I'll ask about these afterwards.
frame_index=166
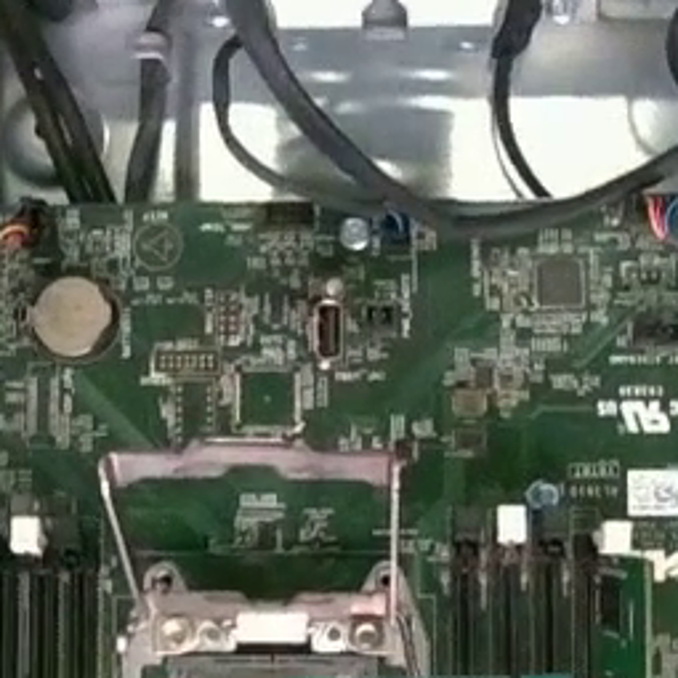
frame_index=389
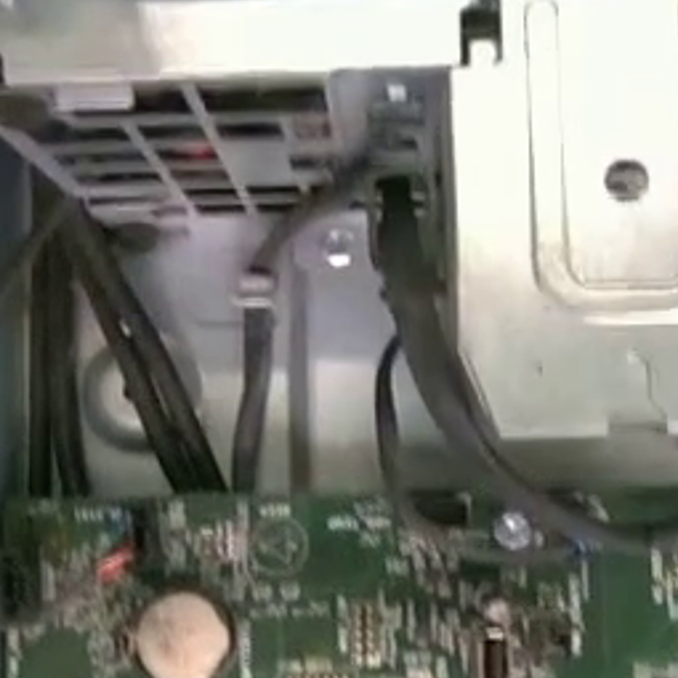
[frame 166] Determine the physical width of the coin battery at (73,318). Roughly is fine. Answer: 23mm
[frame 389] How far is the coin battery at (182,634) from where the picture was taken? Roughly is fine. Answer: 221mm
